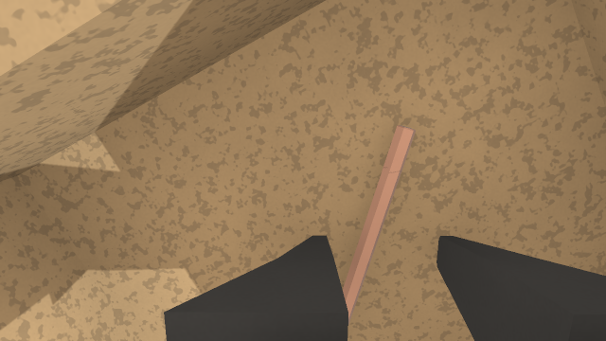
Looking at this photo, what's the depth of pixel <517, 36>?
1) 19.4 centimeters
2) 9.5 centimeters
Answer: 2)
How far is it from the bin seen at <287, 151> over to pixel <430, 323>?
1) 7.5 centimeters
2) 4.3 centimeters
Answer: 1)
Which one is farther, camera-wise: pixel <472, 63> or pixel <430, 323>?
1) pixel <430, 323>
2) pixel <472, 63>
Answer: 1)
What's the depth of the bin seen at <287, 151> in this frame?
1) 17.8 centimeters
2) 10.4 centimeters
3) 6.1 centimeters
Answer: 2)
